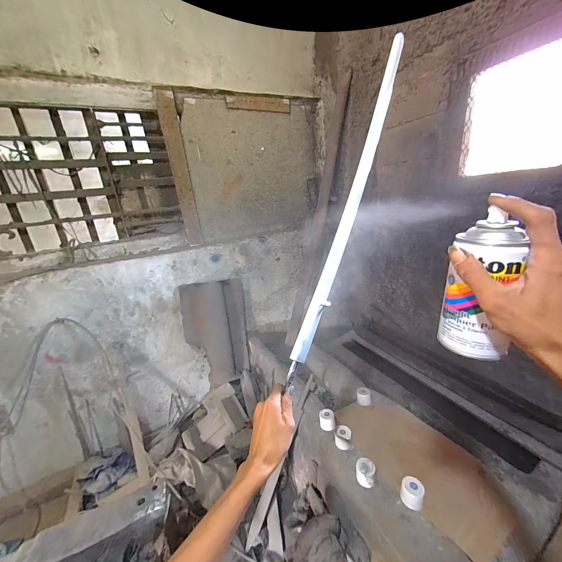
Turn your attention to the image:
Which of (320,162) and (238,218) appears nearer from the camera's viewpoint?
(238,218)

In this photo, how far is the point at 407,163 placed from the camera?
1480 millimetres

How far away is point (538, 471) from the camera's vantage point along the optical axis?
96.3cm

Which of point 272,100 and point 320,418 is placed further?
point 272,100

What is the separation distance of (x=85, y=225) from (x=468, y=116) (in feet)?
6.693

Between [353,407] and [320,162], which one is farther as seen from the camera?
[320,162]

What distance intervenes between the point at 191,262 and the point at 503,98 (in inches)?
68.10

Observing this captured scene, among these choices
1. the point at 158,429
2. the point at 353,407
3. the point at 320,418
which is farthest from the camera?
the point at 158,429

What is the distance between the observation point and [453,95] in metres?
1.201

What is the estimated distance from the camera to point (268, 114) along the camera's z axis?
5.437 ft

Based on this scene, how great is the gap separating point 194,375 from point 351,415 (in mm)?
1127

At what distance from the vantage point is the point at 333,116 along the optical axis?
1728 mm

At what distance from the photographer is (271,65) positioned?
5.160 ft

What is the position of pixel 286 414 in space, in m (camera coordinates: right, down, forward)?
(0.008, 0.219, 0.411)

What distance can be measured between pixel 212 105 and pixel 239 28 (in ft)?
1.433

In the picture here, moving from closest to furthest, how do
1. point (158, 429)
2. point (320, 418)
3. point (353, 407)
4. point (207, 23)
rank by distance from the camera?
1. point (320, 418)
2. point (353, 407)
3. point (207, 23)
4. point (158, 429)

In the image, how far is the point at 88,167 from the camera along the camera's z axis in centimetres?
139.3

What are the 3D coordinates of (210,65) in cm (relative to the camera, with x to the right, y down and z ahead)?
(-40.1, -123.4, 143.6)

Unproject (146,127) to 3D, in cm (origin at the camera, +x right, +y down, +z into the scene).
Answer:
(-78.9, -90.0, 146.7)

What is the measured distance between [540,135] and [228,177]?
149.8 centimetres

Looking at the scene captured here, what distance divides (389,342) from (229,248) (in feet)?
4.204

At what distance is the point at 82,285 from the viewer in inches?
53.07

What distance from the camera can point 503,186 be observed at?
3.736ft
